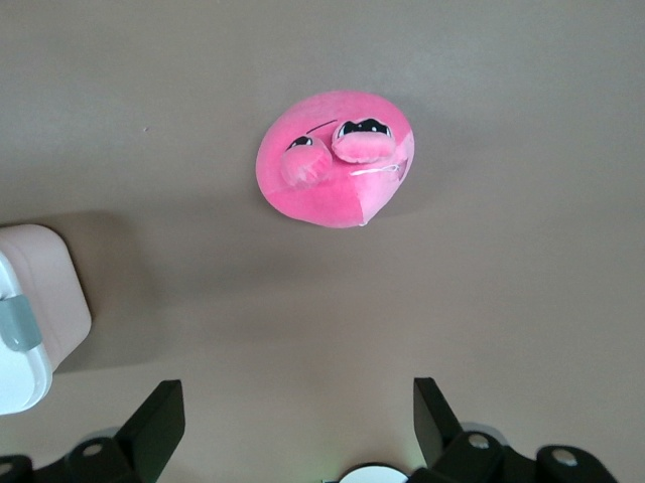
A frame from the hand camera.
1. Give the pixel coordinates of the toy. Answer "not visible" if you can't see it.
[333, 171]
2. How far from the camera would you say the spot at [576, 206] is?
52.9 cm, roughly.
